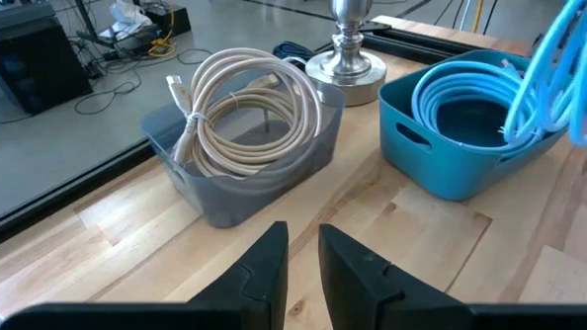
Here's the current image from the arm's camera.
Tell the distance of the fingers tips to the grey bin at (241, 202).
20.8 cm.
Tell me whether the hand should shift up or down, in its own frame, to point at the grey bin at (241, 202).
Down.
